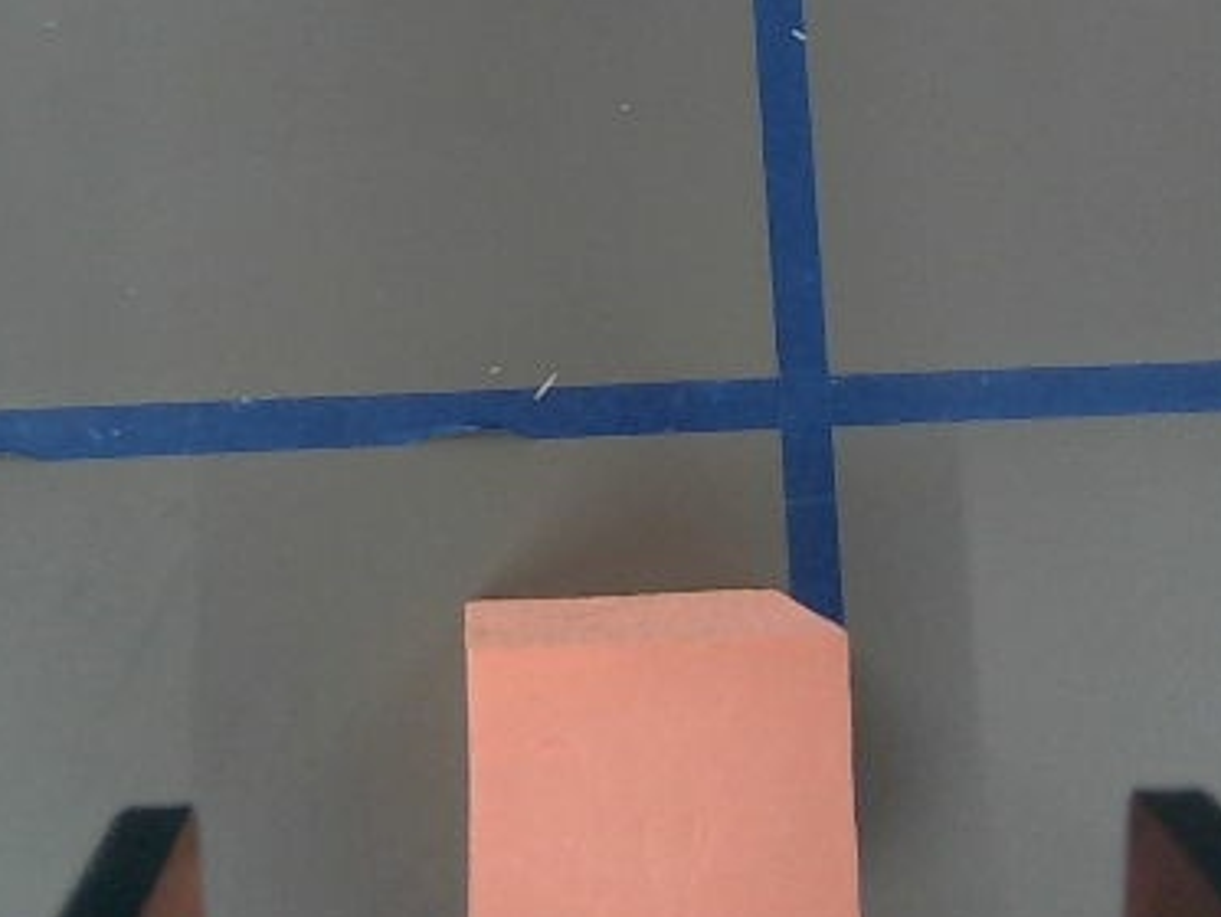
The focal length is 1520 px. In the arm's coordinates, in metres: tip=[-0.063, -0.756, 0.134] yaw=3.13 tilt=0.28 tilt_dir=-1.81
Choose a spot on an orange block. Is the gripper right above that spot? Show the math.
Orange block: pixel (659, 738)
Going straight down, the gripper lands at: (599, 752)
Gap right in the picture: about 0.009 m
Gap up in the picture: about 0.002 m
Picture right, in the arm's axes = (cos(yaw), sin(yaw)) = (cos(3.13), sin(3.13)) = (-1.000, 0.012)
Picture up, in the arm's axes = (-sin(yaw), cos(yaw)) = (-0.012, -1.000)
Move = gap right * picture right + gap up * picture up = 0.009 * (-1.000, 0.012) + 0.002 * (-0.012, -1.000) = (-0.009, -0.002) m
New position = tip + move = (-0.063, -0.756) + (-0.009, -0.002) = (-0.072, -0.758) m
Distance to move = sqrt((-0.009)^2 + (-0.002)^2) = 0.009 m
Lined up (within 0.02 m)? 0.009 < 0.02, so yes
